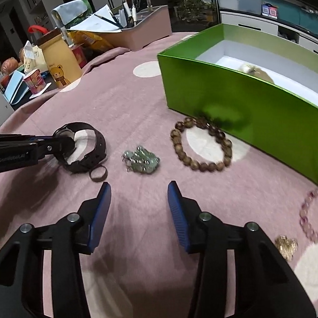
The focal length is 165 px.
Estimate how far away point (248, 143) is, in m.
0.144
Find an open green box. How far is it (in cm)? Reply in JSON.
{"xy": [248, 103], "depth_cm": 11.3}
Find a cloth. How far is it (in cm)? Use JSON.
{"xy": [141, 238], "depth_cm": 11.7}
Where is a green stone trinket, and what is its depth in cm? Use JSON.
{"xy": [141, 160], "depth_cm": 15.2}
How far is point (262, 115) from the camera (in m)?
0.109
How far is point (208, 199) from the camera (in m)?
0.124
